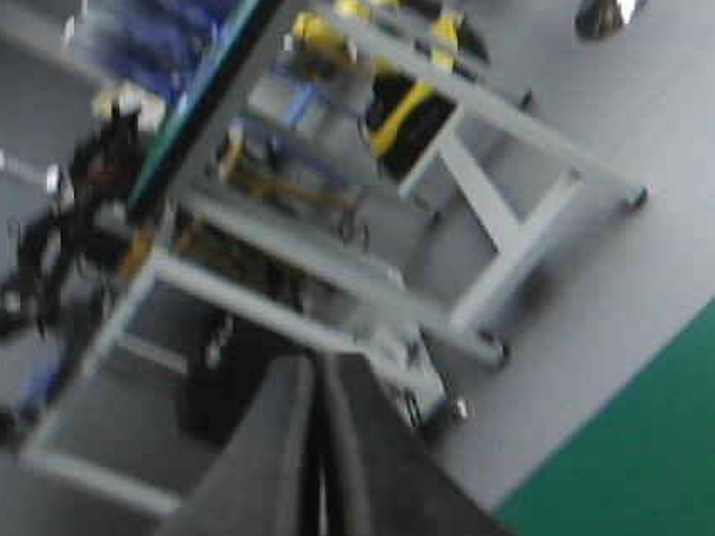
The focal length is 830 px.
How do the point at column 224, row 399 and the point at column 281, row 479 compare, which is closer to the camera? It's the point at column 281, row 479.
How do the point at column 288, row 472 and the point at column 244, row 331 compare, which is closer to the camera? It's the point at column 288, row 472.
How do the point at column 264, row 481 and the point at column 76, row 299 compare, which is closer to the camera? It's the point at column 264, row 481.
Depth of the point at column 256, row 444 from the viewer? I'd estimate 9.2 cm.
